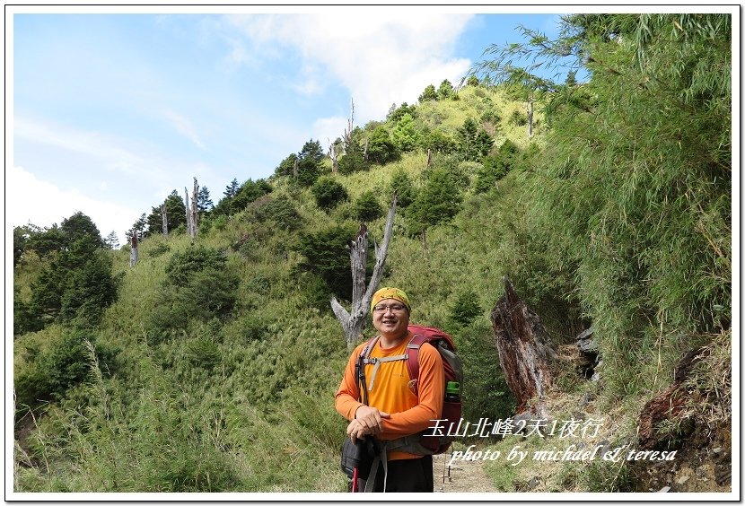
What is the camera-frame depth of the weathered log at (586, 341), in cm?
703.1
